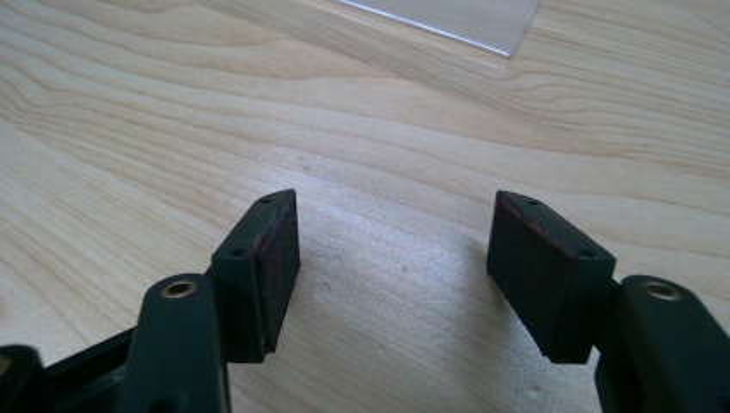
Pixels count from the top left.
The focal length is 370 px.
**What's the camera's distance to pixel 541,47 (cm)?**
Approximately 15.3 cm.

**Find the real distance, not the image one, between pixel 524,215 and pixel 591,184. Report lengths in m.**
0.058 m

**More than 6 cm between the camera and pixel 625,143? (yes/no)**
yes

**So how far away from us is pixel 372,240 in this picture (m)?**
Close to 0.110 m.

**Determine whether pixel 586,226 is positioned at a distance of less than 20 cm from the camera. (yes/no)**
yes

